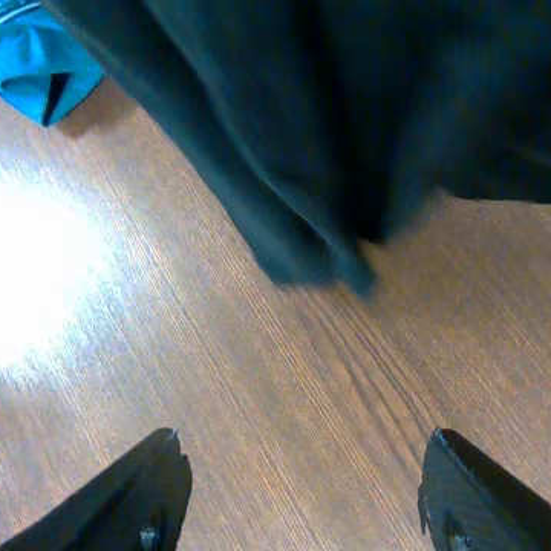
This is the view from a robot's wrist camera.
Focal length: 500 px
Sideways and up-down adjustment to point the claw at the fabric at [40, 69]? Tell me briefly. Approximately 0.198 meters to the left and 0.057 meters up.
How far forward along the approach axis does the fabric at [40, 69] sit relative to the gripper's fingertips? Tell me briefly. Still 0.325 meters.
